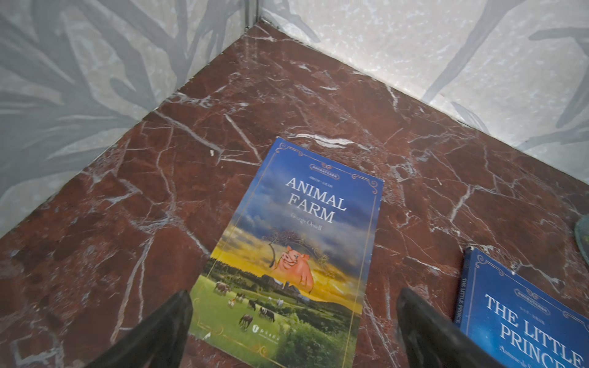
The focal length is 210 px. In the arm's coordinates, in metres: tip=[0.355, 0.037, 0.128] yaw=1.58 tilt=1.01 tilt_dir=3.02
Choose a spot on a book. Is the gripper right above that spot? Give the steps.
Book: at (277, 294)
Spot straight below the gripper: (269, 304)
Error right in the picture: about 0.006 m
Error up in the picture: about 0.007 m
Picture right, in the arm's axes = (cos(yaw), sin(yaw)) = (cos(1.58), sin(1.58)) = (-0.009, 1.000)
Picture up, in the arm's axes = (-sin(yaw), cos(yaw)) = (-1.000, -0.009)
Move = error right * picture right + error up * picture up = 0.006 * (-0.009, 1.000) + 0.007 * (-1.000, -0.009) = (-0.007, 0.006) m
Target = tip + move = (0.355, 0.037) + (-0.007, 0.006) = (0.348, 0.043) m
Distance to move = sqrt((-0.007)^2 + 0.006^2) = 0.009 m
Lined up (within 0.02 m)? 0.009 < 0.02, so yes
